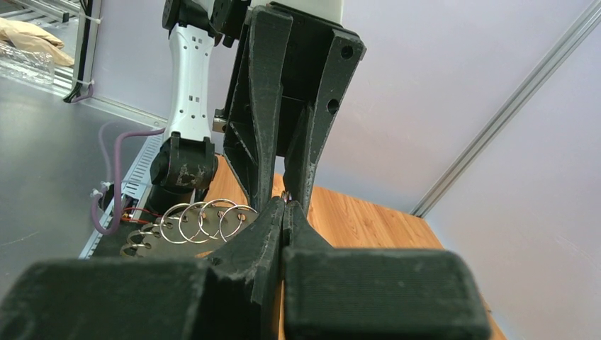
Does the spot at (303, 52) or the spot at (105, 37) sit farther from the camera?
the spot at (105, 37)
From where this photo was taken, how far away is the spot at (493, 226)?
31.2 inches
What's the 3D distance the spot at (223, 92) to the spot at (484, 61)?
26.2 inches
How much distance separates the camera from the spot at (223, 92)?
29.0 inches
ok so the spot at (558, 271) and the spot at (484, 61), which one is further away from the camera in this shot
the spot at (484, 61)
